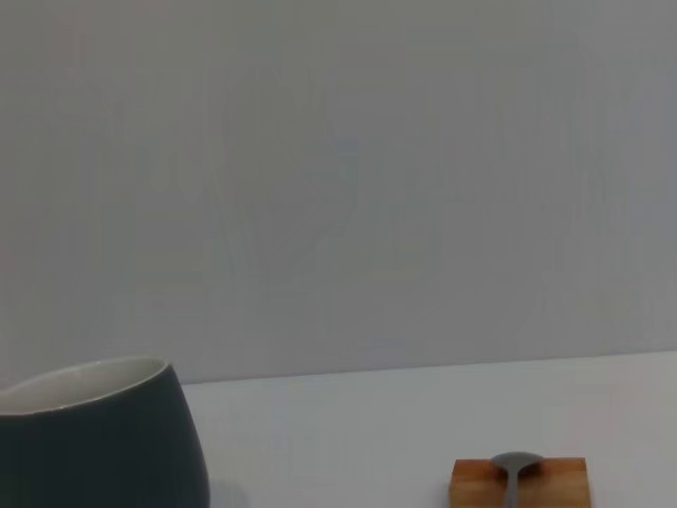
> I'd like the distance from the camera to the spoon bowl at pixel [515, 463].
The depth is 31.4 cm.
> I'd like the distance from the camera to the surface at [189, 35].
The depth is 50.3 cm.
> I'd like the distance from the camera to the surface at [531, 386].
The depth is 46.8 cm.
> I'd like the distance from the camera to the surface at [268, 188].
The depth is 52.4 cm.
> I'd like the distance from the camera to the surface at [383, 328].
The depth is 53.7 cm.
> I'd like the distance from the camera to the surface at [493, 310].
The depth is 52.1 cm.
